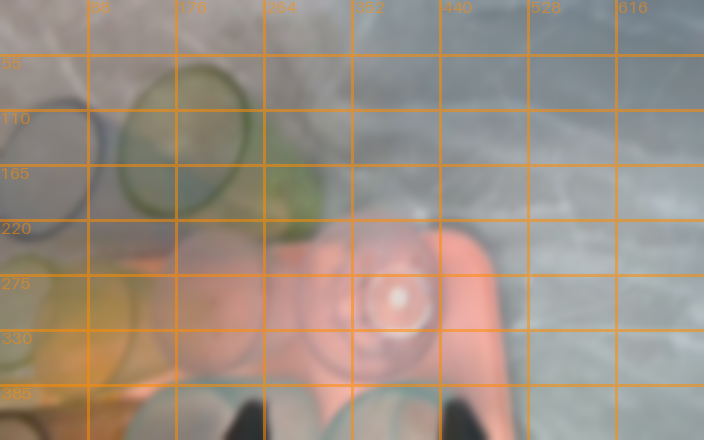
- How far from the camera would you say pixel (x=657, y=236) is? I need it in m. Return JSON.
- {"result_m": 0.293}
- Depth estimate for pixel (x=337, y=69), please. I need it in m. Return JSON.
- {"result_m": 0.389}
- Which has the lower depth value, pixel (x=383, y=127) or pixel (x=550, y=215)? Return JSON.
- {"result": "pixel (x=550, y=215)"}
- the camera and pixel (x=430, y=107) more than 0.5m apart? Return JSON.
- {"result": false}
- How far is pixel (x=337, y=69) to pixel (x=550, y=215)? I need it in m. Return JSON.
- {"result_m": 0.208}
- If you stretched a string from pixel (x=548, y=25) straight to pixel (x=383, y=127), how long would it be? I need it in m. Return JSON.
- {"result_m": 0.149}
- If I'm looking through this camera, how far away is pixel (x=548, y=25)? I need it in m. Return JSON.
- {"result_m": 0.338}
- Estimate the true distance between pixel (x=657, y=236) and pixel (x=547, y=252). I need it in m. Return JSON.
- {"result_m": 0.069}
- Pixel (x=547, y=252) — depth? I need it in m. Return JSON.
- {"result_m": 0.312}
